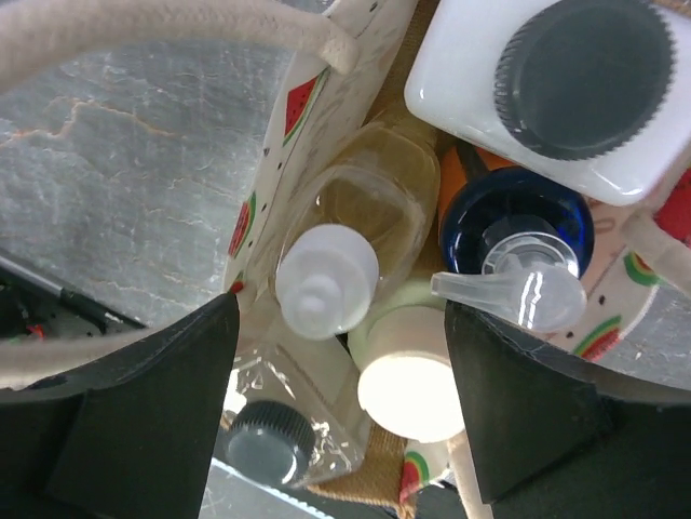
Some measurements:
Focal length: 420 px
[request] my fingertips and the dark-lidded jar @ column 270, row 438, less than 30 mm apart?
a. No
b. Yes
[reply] a
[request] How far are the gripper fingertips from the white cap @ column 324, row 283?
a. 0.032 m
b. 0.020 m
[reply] a
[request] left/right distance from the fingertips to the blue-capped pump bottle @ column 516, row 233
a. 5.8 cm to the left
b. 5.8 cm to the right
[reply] b
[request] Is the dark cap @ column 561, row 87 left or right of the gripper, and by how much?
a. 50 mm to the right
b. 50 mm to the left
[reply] a
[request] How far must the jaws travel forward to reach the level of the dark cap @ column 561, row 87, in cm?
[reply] 0.8 cm
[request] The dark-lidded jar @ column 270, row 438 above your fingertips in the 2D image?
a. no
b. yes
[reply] a
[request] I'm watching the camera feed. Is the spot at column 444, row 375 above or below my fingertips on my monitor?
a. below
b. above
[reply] a
